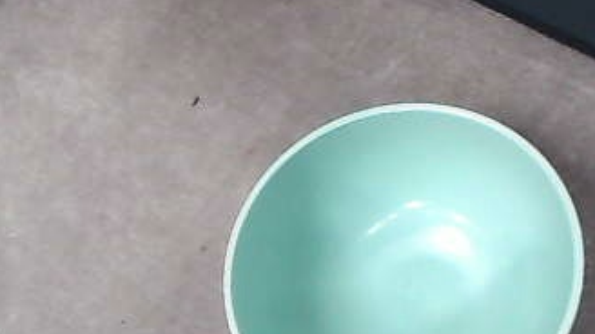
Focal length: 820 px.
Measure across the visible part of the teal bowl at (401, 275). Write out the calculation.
Physical span ≈ 12.2 cm
Edges: (225, 274), (581, 274)
Span in the image = 581 − 225 = 356 px
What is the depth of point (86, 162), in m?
0.413
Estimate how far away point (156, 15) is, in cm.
42.6
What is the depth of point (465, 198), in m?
0.315
